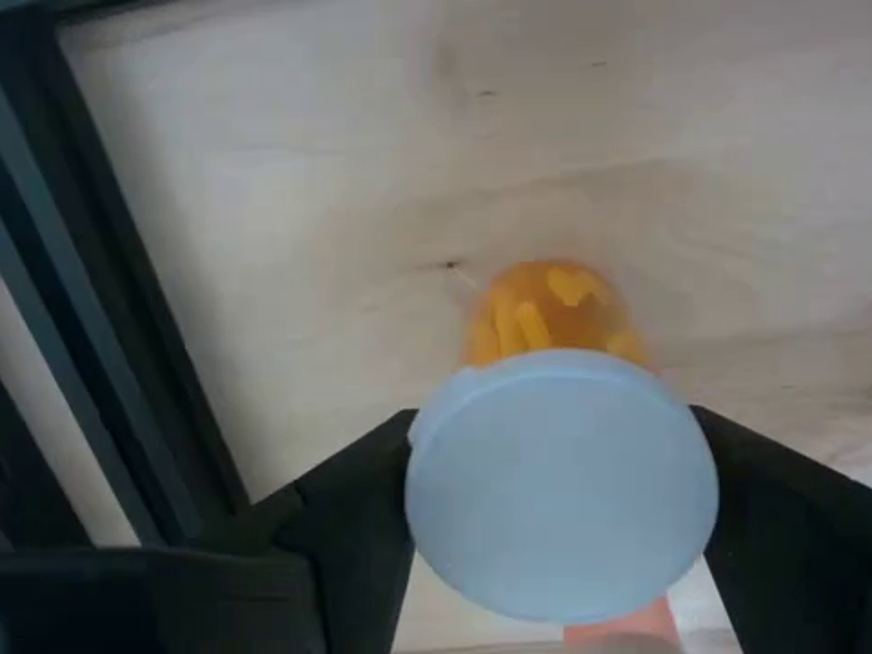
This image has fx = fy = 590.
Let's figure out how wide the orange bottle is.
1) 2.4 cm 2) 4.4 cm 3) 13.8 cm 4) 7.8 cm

2)

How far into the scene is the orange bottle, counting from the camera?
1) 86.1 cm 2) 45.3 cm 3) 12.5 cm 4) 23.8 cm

3)

